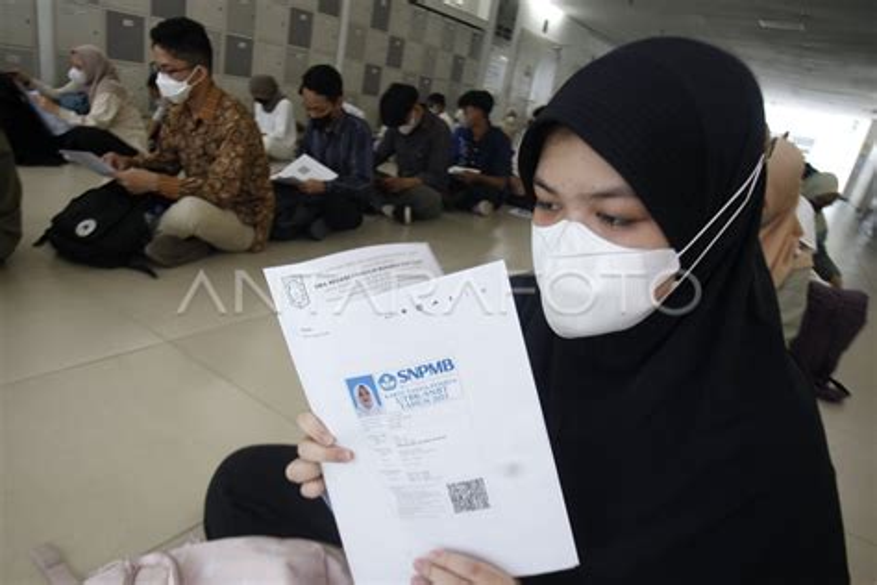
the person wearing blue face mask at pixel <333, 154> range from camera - 3.48 m
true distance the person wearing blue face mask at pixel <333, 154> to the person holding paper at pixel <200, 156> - 0.91 m
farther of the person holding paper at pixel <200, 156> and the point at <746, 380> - the person holding paper at pixel <200, 156>
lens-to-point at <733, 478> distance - 0.82 m
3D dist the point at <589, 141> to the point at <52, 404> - 1.38 m
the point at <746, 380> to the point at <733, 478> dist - 0.12 m
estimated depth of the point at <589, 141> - 0.85 m
